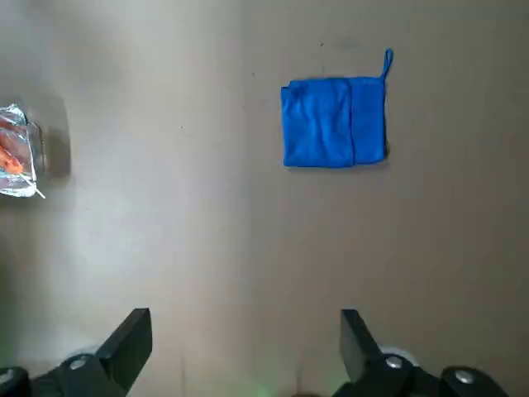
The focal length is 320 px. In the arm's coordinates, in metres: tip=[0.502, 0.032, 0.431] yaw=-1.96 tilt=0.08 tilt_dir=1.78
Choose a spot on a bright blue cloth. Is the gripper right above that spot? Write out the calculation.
Bright blue cloth: pixel (333, 116)
Spot straight below the gripper: (277, 191)
Offset right in the picture ≈ 0.095 m
Offset up in the picture ≈ 0.129 m
Picture right, in the arm's axes = (cos(yaw), sin(yaw)) = (cos(-1.96), sin(-1.96)) = (-0.379, -0.925)
Picture up, in the arm's axes = (-sin(yaw), cos(yaw)) = (0.925, -0.379)
Move = offset right × picture right + offset up × picture up = 0.095 × (-0.379, -0.925) + 0.129 × (0.925, -0.379) = (0.083, -0.137) m
New position = tip + move = (0.502, 0.032) + (0.083, -0.137) = (0.585, -0.105) m
Length of the move = √(0.083² + (-0.137)²) = 0.160 m
Lined up (within 0.02 m)? 0.160 ≥ 0.02, so no
